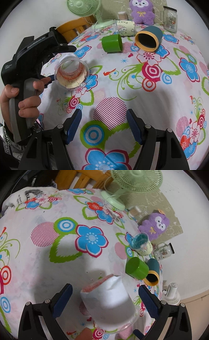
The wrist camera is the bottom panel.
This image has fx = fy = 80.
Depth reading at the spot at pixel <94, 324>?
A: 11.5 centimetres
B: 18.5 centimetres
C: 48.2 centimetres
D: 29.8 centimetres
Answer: A
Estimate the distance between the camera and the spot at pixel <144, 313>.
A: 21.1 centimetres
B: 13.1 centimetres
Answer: A
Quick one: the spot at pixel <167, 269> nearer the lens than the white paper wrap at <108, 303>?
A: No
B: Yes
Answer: A
